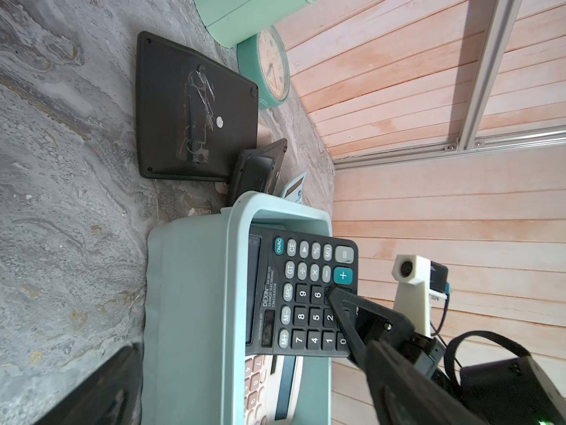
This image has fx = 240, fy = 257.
Prompt: Between the storage box at (191,312) and the image centre, which has the larger pixel x-coordinate, the centre or the object?
Response: The centre.

Prompt: After mirroring the image top-to-bottom, on which side of the gripper, left or right, would the black calculator at (306,294) sit?
Response: Right.

Prompt: As the camera sees it, are both 'the gripper isn't left of the black calculator at (306,294)' and 'the black calculator at (306,294) isn't right of the gripper' true?
Response: No.

